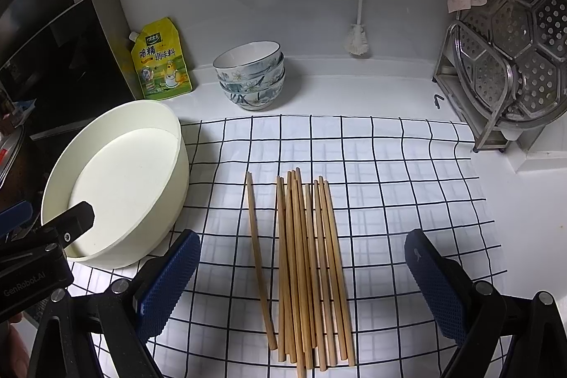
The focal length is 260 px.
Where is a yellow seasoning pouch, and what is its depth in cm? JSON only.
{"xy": [157, 56], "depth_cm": 44.0}
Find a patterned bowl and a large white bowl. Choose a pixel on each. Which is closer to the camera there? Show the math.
Patterned bowl: pixel (254, 100), depth ~ 40.3 cm
Large white bowl: pixel (125, 164), depth ~ 35.3 cm
Compare the depths: 35.3 < 40.3
Answer: large white bowl
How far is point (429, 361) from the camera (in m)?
0.193
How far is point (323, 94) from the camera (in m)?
0.468
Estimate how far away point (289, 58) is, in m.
0.484
